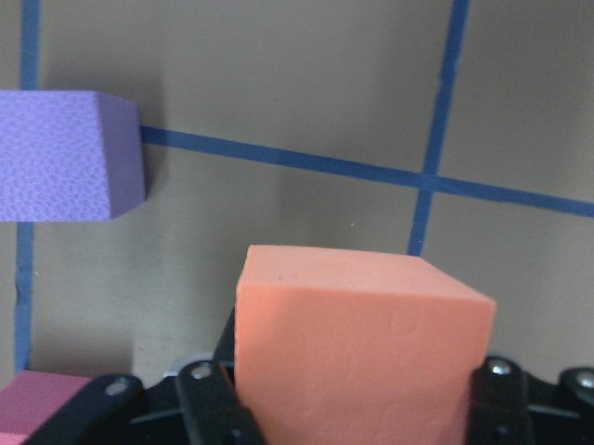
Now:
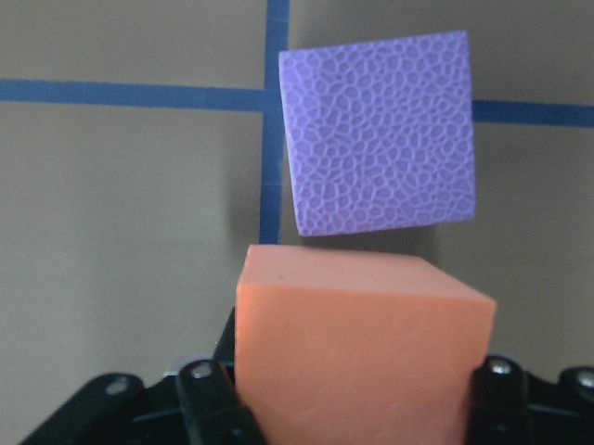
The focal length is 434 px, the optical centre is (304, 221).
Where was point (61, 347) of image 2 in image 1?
out of view
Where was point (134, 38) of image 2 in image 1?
out of view
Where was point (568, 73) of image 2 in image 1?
[265, 122]
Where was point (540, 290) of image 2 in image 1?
hidden
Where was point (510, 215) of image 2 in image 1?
[218, 224]
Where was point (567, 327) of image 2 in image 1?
hidden
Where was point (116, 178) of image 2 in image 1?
out of view
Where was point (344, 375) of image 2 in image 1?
moved
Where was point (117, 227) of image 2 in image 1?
out of view
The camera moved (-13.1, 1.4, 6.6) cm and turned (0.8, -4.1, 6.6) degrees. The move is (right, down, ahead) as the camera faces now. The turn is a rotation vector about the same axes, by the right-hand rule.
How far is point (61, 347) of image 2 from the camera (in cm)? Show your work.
In image 1: out of view, so can't triangulate
Depth by eye ≈ 21.5 cm
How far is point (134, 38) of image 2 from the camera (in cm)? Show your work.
In image 1: out of view, so can't triangulate
Depth by eye ≈ 19.1 cm
